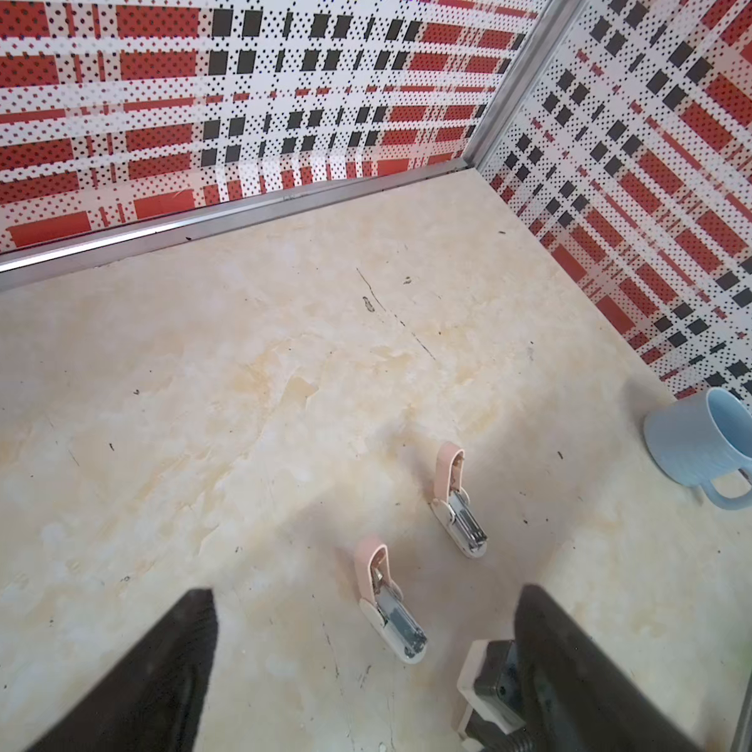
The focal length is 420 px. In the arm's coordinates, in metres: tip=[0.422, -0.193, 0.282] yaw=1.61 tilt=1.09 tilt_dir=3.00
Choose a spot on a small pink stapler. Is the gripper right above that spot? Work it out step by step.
Small pink stapler: pixel (449, 502)
Where the gripper would land: (239, 660)
Offset right in the picture ≈ 0.176 m
Offset up in the picture ≈ 0.119 m
Picture right, in the arm's axes = (cos(yaw), sin(yaw)) = (cos(1.61), sin(1.61)) = (-0.039, 0.999)
Picture up, in the arm's axes = (-sin(yaw), cos(yaw)) = (-0.999, -0.039)
Move = offset right × picture right + offset up × picture up = 0.176 × (-0.039, 0.999) + 0.119 × (-0.999, -0.039) = (-0.126, 0.171) m
Goal = tip + move = (0.422, -0.193) + (-0.126, 0.171) = (0.296, -0.022) m
Length of the move = √((-0.126)² + 0.171²) = 0.212 m
Lined up (within 0.02 m)? 0.212 ≥ 0.02, so no
